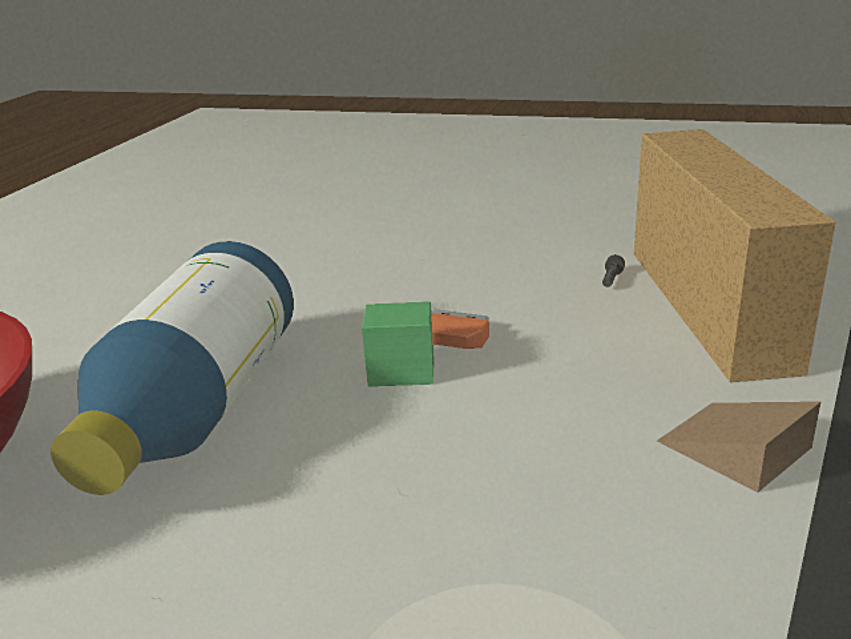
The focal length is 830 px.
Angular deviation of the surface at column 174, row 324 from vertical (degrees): 67°
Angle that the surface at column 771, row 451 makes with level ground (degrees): 90°
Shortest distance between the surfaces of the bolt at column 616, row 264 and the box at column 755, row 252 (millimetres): 13 mm
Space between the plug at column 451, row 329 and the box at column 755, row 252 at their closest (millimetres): 104 mm
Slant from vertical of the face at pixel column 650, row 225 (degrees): 0°
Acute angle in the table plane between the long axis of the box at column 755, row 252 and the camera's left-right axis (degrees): 86°
